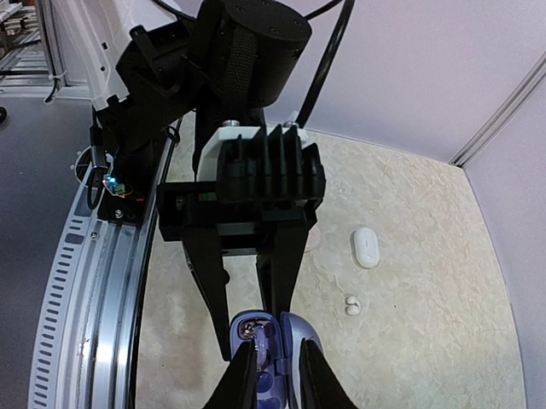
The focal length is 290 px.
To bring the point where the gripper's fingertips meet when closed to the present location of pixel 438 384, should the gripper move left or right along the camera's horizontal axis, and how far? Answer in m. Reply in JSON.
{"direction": "right", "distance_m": 0.257}

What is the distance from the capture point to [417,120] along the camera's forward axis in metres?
0.612

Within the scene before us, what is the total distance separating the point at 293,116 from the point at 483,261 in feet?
1.700

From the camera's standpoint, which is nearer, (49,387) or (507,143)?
(49,387)

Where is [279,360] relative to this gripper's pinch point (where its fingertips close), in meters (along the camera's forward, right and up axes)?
(0.040, 0.002, -0.027)

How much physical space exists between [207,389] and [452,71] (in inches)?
27.50

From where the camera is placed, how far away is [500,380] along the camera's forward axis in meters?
0.362

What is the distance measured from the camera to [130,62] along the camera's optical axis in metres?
0.203

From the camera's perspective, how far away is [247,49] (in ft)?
0.478

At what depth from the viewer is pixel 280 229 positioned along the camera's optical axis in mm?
159

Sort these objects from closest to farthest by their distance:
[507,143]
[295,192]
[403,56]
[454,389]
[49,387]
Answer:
1. [295,192]
2. [49,387]
3. [454,389]
4. [403,56]
5. [507,143]

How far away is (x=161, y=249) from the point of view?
1.199ft

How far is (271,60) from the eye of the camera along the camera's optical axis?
0.506 ft

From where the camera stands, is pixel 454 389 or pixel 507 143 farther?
pixel 507 143

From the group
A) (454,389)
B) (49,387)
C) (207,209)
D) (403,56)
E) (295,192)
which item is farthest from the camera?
(403,56)

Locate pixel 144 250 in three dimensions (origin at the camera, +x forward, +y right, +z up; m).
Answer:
(0.359, -0.172, -0.062)

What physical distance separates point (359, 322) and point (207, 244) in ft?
1.025

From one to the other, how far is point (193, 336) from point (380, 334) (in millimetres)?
259

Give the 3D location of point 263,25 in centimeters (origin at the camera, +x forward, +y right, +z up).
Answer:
(14.3, -0.6, 10.0)

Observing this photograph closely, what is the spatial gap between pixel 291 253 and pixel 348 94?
49.4 centimetres

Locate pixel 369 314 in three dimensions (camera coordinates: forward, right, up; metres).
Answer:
(0.388, 0.139, -0.162)

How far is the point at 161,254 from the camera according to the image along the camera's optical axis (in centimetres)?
36.2

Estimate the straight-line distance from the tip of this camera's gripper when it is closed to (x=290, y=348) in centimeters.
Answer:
3.8

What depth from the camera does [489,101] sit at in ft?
1.775

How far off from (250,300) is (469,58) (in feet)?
2.011

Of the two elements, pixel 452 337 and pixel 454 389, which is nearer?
pixel 454 389

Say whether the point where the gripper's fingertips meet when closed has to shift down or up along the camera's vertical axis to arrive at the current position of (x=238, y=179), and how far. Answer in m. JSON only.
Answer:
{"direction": "up", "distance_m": 0.060}
